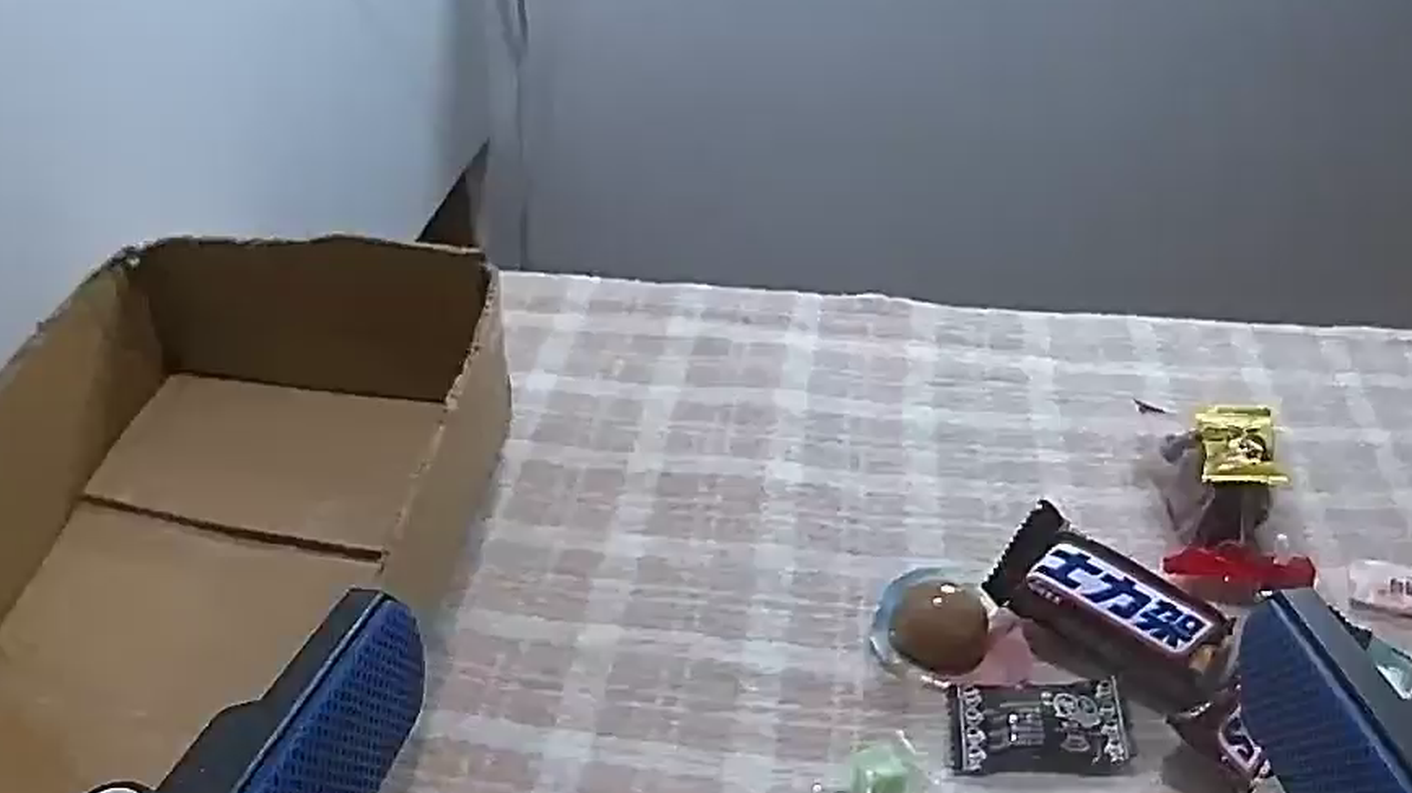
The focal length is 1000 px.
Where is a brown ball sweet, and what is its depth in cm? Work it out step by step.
Pixel: (935, 627)
Edge pixels: (890, 627), (989, 627)
Size in the image = 989 - 890 = 99 px
True size ≈ 2.8 cm
Distance = focal length * true size / size in the image = 1000 * 2.8 / 99 = 28.3 cm
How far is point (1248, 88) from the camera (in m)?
0.796
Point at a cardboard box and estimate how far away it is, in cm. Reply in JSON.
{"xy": [230, 437], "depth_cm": 31.8}
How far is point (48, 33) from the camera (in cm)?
28.1
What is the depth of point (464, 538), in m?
0.289
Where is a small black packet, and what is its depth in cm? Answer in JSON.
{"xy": [999, 723], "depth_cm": 25.2}
